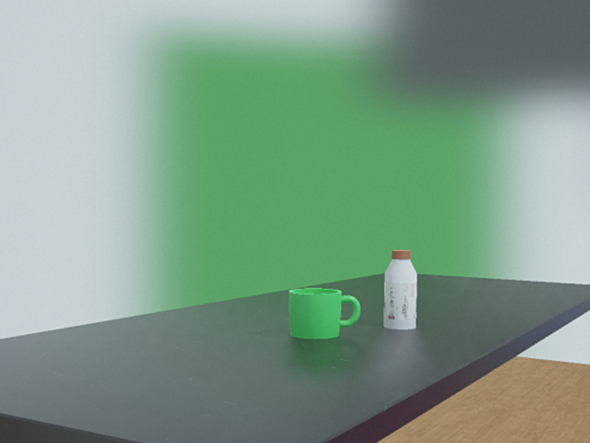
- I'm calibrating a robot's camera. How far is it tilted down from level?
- Approx. 1°.
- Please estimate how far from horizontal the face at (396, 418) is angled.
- Approx. 90°.
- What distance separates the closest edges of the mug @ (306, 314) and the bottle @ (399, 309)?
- Approx. 74 mm.
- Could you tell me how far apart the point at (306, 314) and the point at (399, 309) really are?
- Approx. 165 mm.
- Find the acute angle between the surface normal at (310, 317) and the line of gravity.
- Approx. 87°.
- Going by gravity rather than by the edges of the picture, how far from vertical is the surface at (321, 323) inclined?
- Approx. 4°.
